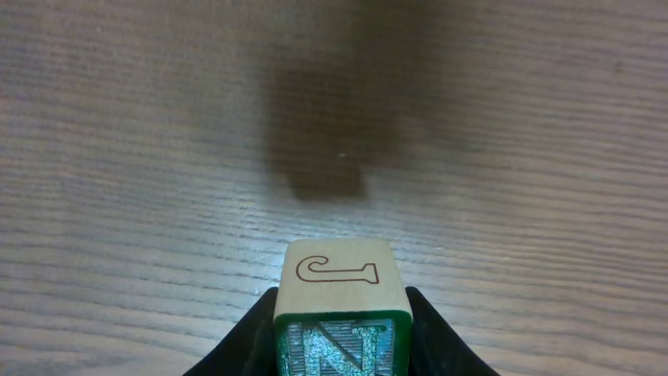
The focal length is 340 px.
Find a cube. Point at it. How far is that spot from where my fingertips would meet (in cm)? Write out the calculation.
Where the fingertips would meet: pixel (333, 308), depth ≈ 9.5 cm
Cube: pixel (341, 312), depth ≈ 7.2 cm
Forward = object depth − fingertip depth = 7.2 − 9.5 = -2.3 cm
Right of the fingertips ≈ 0.2 cm
Down from the fingertips ≈ -0.7 cm
Straight-line distance = √(forward² + right² + down²) = √((-2.3)² + 0.2² + (-0.7)²) = 2.4 cm
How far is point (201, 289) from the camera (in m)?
0.145
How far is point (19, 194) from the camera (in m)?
0.135
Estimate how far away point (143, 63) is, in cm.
12.8
